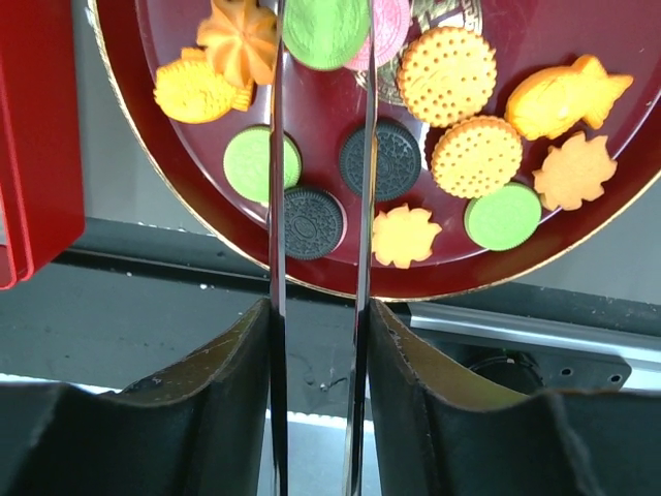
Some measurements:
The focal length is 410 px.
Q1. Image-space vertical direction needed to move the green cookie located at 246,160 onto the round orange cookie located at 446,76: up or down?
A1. Up.

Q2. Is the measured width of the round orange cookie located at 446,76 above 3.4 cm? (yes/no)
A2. Yes.

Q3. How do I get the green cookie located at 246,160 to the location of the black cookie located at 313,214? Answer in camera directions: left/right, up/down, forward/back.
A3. Right by 3.8 cm; down by 3.1 cm; forward by 0.2 cm.

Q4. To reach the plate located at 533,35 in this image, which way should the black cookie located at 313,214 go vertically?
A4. Up.

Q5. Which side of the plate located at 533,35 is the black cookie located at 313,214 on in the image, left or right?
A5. Left.

